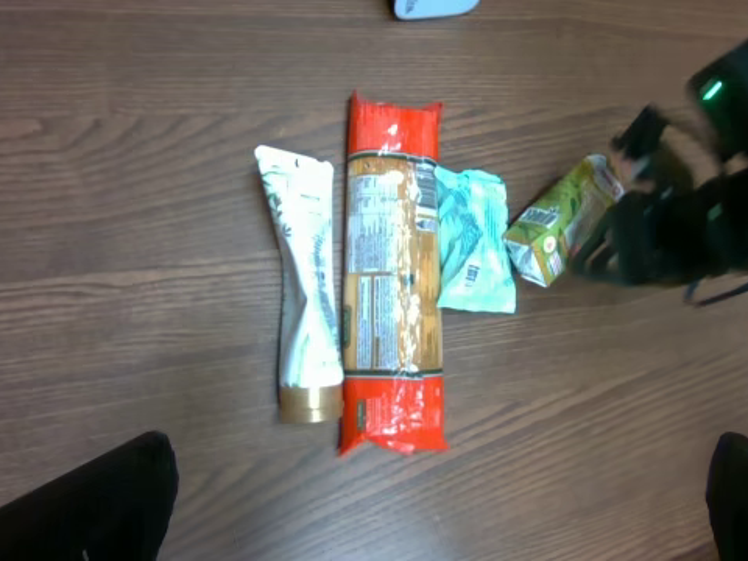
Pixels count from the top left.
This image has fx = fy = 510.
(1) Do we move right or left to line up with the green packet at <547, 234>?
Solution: right
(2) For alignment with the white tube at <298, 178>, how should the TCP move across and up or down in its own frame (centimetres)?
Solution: left by 10.6 centimeters, down by 3.0 centimeters
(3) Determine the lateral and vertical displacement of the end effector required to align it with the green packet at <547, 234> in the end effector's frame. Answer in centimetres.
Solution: right by 10.2 centimeters, down by 8.8 centimeters
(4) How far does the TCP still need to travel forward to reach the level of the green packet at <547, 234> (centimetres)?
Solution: 35.2 centimeters
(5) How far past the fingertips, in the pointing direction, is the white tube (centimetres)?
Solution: 32.3 centimeters
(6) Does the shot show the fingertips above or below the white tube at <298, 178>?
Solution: below
